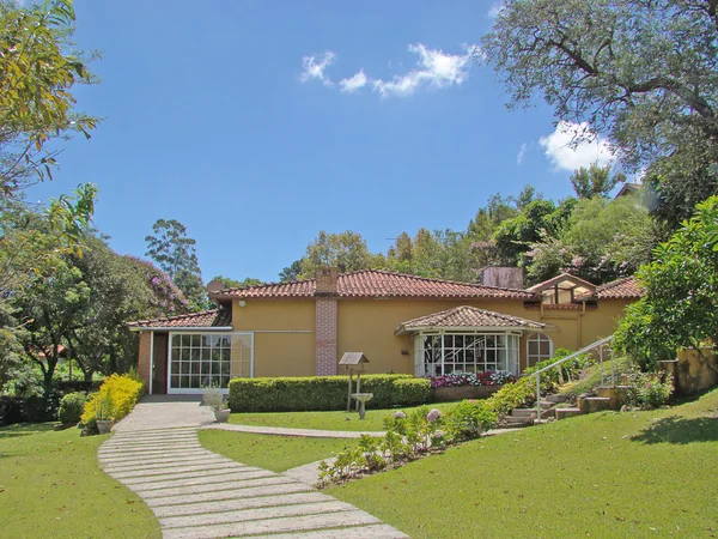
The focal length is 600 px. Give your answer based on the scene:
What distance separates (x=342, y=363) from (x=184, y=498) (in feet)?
27.3

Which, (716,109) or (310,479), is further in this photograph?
(716,109)

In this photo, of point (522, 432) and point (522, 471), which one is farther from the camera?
point (522, 432)

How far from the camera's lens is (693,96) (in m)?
11.9

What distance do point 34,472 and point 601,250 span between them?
87.0ft

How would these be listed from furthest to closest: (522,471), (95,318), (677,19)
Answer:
(95,318)
(677,19)
(522,471)

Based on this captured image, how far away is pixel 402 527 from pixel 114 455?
25.4 ft

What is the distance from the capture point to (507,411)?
1262cm

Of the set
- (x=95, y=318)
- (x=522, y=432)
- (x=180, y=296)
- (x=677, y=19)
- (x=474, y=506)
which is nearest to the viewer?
(x=474, y=506)

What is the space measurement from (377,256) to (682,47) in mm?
33263

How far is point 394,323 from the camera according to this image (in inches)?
862

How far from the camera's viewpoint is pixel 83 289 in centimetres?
2514

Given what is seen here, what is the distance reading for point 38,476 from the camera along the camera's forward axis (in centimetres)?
1012

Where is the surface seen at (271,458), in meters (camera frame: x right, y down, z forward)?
(-1.55, 3.32, 10.52)

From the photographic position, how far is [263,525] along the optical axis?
6.51 meters

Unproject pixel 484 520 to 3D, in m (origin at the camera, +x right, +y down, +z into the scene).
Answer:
(1.30, 2.60, 6.18)

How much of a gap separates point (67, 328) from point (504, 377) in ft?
62.7

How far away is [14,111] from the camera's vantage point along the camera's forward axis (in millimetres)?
4730

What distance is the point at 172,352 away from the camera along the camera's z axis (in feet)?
72.8

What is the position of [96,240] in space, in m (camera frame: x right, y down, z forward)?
(-12.10, -1.35, 27.47)

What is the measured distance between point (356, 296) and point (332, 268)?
133cm

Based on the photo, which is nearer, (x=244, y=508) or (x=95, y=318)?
(x=244, y=508)

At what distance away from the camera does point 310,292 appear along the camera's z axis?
21562mm
